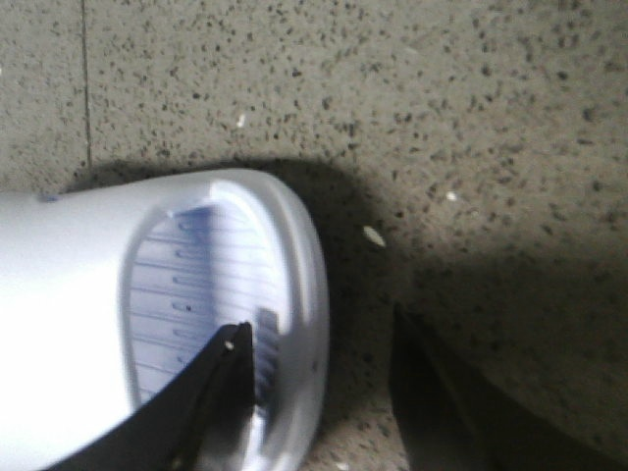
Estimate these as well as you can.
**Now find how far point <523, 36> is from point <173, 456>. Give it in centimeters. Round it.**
Straight line: 11 centimeters.

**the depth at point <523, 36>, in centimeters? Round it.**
Somewhere near 11 centimeters.

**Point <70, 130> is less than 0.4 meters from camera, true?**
yep

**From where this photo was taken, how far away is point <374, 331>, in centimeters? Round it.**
13 centimeters from the camera.

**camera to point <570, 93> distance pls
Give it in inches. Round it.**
I'd estimate 4 inches.

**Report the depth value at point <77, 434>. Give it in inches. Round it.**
It's roughly 5 inches from the lens.

